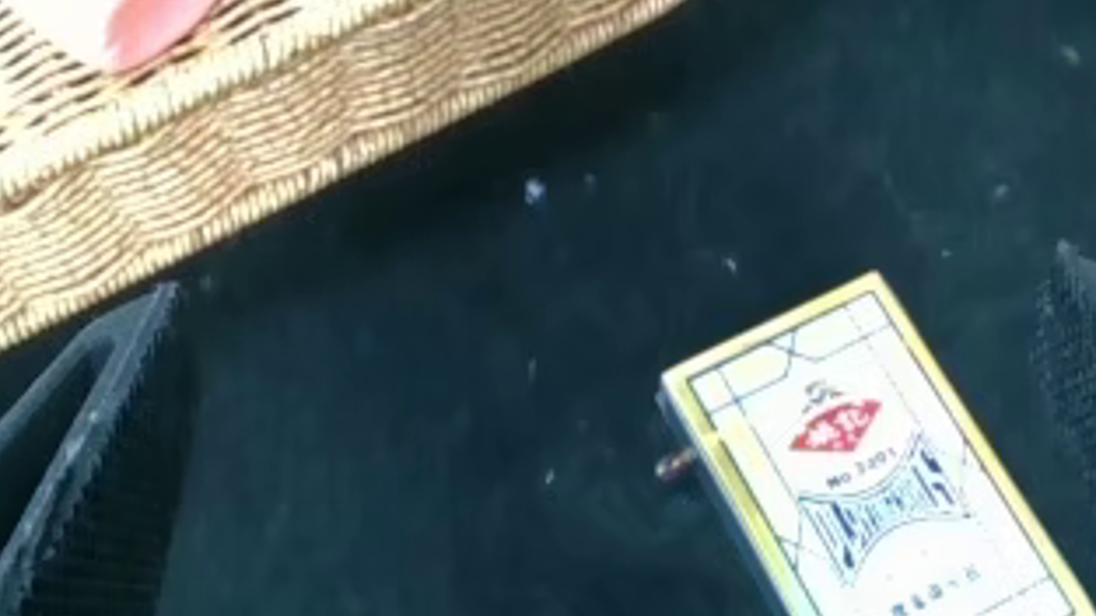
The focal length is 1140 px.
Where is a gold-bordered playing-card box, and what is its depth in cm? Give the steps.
Location: (922, 589)
Opposite edges: (760, 568), (984, 446)
Size in the image = √((984 − 760)² + (568 − 446)²) = 255 px
Real size ≈ 6.1 cm
Depth = focal length × real size ÷ size in the image = 1140 × 6.1 ÷ 255 = 27.3 cm
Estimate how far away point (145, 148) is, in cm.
25.6
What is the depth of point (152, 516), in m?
0.10
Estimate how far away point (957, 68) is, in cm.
32.0
